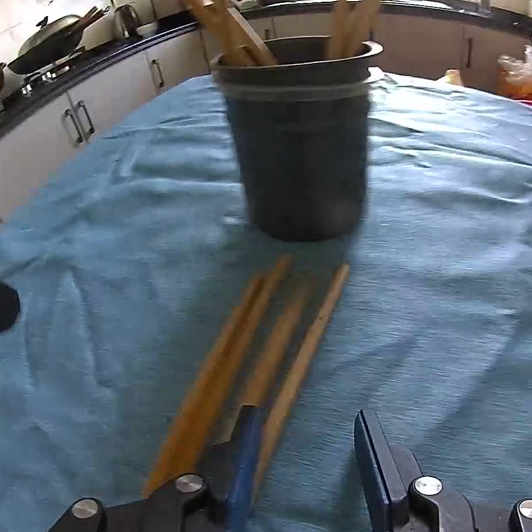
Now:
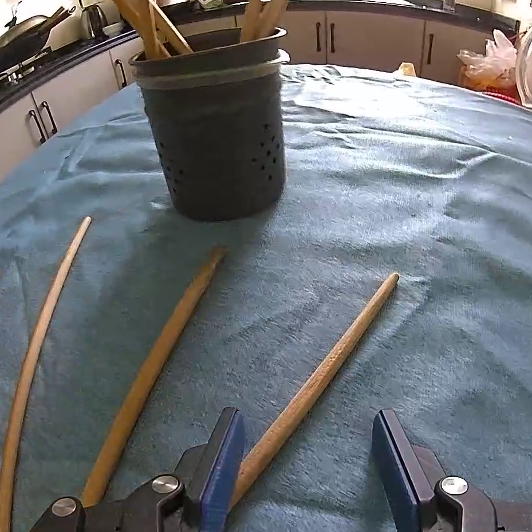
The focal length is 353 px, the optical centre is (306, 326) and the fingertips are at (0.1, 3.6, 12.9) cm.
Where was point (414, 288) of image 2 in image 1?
[504, 321]
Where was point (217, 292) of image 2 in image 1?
[312, 322]
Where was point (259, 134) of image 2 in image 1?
[349, 154]
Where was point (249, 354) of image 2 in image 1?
[352, 389]
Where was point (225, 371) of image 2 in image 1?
[328, 407]
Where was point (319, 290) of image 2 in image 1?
[415, 322]
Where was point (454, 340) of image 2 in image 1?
out of view
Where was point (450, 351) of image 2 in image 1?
out of view
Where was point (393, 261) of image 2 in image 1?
[482, 292]
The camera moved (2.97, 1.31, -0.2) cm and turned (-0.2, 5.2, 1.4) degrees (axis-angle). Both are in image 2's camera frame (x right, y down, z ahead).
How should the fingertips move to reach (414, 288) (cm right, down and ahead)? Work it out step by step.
Match in image 1: (504, 321)
Lens distortion: too large to triangulate
Depth by eye ≈ 16.3 cm
Right of the camera ≈ 5.2 cm
Down from the camera ≈ -1.8 cm
Offset = (right, down, depth) - fingertips = (5.2, -1.8, 16.3) - (0.1, 3.6, 12.9) = (5.1, -5.4, 3.4) cm
Between the fingers? no
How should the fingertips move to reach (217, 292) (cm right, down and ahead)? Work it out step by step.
Match in image 1: (312, 322)
Lens distortion: small
With the camera's turn undone = (312, 322) rotated by (0.2, -5.2, -1.4) degrees = (280, 321)
Shift in x = 280 - 217 = 63 px
Pixels from centre = 280 - 306 = -26 px
Depth = (focal length · move right - pixels from centre · move ahead) / shift = (353 · 2.97 - (-26) · (-0.2)) / 63 = (1048.41 - 5.2) / 63 = 1043.21 / 63 = 16.6 cm
Right of the camera = (x - centre x) · depth / focal length = (217 - 306) · 16.6 / 353 = -4.2 cm
Down from the camera = (y - centre y) · depth / focal length = (292 - 326) · 16.6 / 353 = -1.6 cm
Offset = (right, down, depth) - fingertips = (-4.2, -1.6, 16.6) - (0.1, 3.6, 12.9) = (-4.3, -5.2, 3.7) cm
Between the fingers? no
